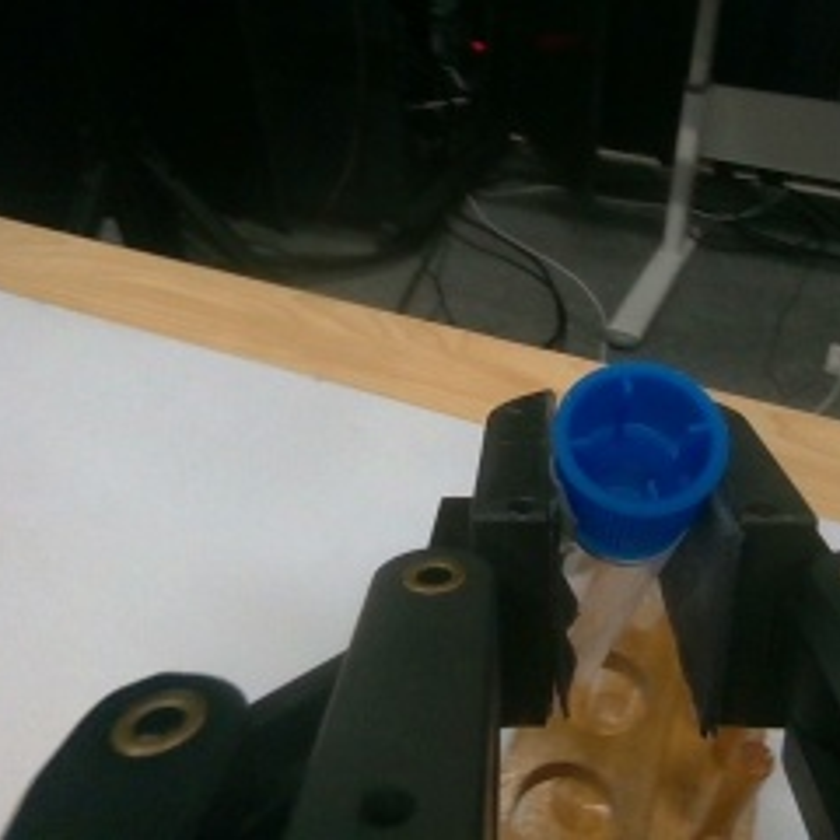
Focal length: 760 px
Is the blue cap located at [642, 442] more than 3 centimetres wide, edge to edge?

nope

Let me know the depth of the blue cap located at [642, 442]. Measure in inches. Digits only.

3.5

